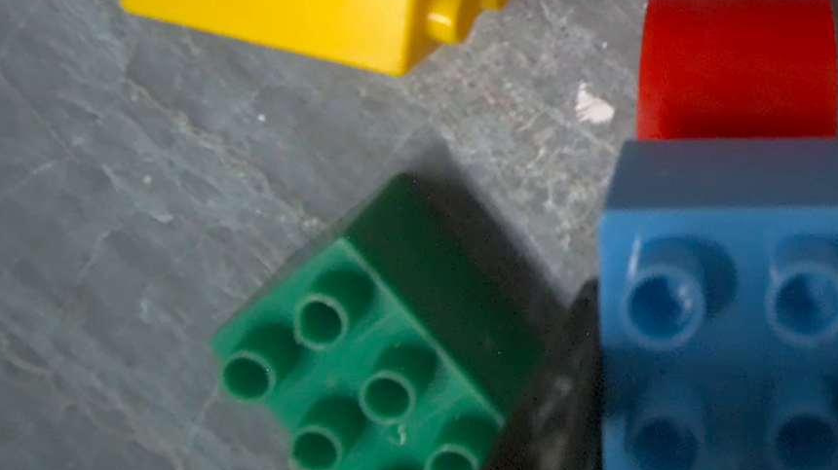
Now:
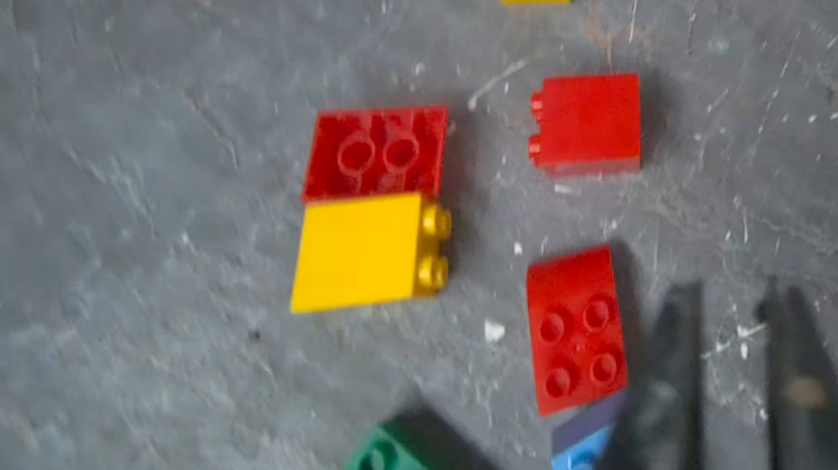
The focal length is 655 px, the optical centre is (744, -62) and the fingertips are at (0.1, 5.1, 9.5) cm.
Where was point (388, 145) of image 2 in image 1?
out of view
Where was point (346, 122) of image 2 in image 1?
out of view
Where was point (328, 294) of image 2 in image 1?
[200, 12]
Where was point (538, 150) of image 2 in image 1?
out of view
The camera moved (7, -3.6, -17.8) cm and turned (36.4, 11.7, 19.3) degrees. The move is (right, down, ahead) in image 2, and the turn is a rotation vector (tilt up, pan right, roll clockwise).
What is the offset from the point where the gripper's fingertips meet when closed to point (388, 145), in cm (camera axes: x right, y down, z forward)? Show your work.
In image 1: out of view, so can't triangulate
Depth ≈ 25.2 cm
Right of the camera ≈ -13.7 cm
Down from the camera ≈ 7.4 cm
From the fingertips = (right, down, depth) - fingertips = (-13.7, 7.4, 25.2) - (0.1, 5.1, 9.5) = (-13.8, 2.3, 15.7) cm
Would the fingertips close on that exact spot? no
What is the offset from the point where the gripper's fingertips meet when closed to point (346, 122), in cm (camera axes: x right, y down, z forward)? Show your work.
In image 1: out of view, so can't triangulate
Depth ≈ 25.5 cm
Right of the camera ≈ -15.5 cm
Down from the camera ≈ 6.7 cm
From the fingertips = (right, down, depth) - fingertips = (-15.5, 6.7, 25.5) - (0.1, 5.1, 9.5) = (-15.6, 1.6, 16.0) cm
Would the fingertips close on that exact spot? no
